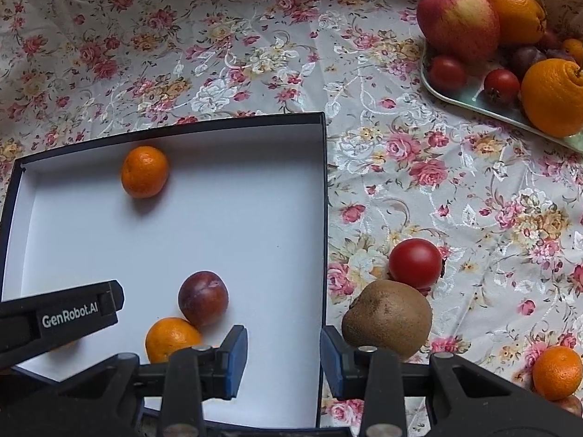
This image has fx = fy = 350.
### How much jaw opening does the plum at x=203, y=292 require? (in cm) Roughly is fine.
about 4 cm

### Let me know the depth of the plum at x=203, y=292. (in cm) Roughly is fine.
about 22 cm

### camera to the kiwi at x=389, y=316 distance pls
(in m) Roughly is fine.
about 0.19 m

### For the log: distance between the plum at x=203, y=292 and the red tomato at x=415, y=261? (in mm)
about 138 mm

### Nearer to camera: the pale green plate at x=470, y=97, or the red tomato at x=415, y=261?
the red tomato

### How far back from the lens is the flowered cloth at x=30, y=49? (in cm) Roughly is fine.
about 27 cm

